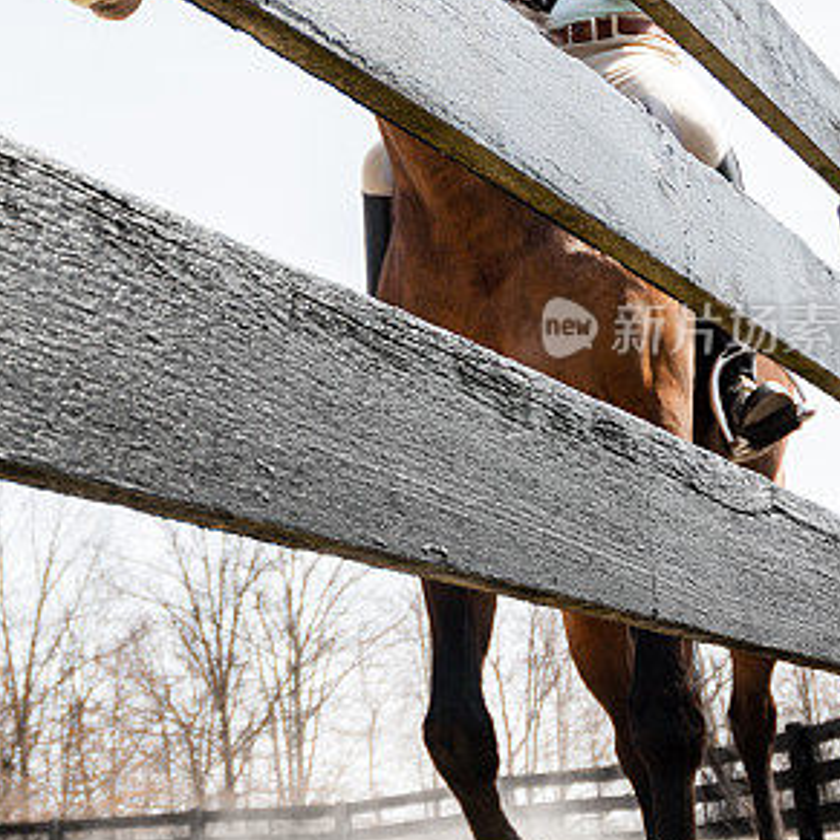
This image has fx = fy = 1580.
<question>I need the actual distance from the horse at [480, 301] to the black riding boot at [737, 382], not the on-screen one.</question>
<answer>Approx. 62.1 centimetres.</answer>
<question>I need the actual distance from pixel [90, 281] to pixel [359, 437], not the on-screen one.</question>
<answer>Approx. 22.7 centimetres.</answer>
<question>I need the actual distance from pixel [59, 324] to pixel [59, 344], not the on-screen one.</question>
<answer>Approx. 1.3 centimetres.</answer>
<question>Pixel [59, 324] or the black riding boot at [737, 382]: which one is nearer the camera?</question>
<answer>Pixel [59, 324].</answer>
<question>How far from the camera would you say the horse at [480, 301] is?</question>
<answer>Approx. 235.5 centimetres.</answer>
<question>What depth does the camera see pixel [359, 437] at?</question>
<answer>Approx. 109.2 centimetres.</answer>
